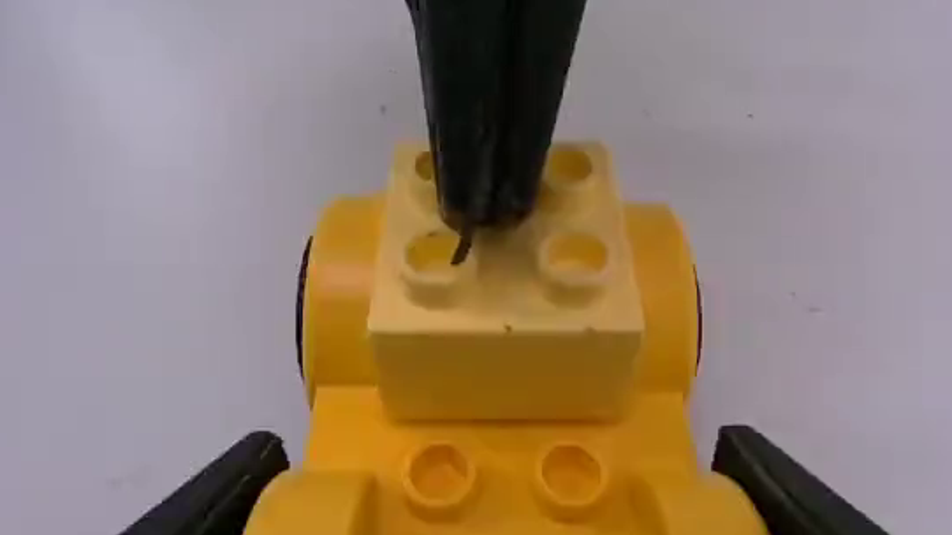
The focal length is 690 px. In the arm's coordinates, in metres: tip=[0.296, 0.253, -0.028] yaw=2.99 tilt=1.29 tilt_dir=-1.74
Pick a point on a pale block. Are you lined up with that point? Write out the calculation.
Pale block: pixel (504, 372)
Where the gripper would land if lowered straight down: (506, 468)
Error right in the image ≈ -0.002 m
Error up in the image ≈ 0.005 m
Image right, in the arm's axes = (cos(yaw), sin(yaw)) = (cos(2.99), sin(2.99)) = (-0.989, 0.151)
Image up, in the arm's axes = (-sin(yaw), cos(yaw)) = (-0.151, -0.989)
Move = error right * image right + error up * image up = -0.002 * (-0.989, 0.151) + 0.005 * (-0.151, -0.989) = (0.001, -0.005) m
Target = tip + move = (0.296, 0.253) + (0.001, -0.005) = (0.297, 0.248) m
Distance to move = sqrt(0.001^2 + (-0.005)^2) = 0.005 m
Lined up (within 0.02 m)? 0.005 < 0.02, so yes
